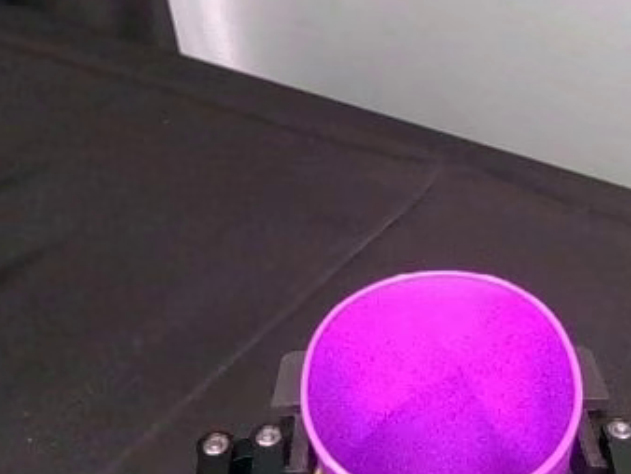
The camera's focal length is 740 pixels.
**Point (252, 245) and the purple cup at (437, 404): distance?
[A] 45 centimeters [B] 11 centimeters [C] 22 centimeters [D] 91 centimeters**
[C] 22 centimeters

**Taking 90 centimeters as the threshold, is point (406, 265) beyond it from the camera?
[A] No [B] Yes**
[A] No

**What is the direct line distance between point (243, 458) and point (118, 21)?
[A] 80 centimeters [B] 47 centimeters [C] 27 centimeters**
[A] 80 centimeters

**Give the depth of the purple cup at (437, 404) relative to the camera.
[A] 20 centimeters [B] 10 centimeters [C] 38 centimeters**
[A] 20 centimeters

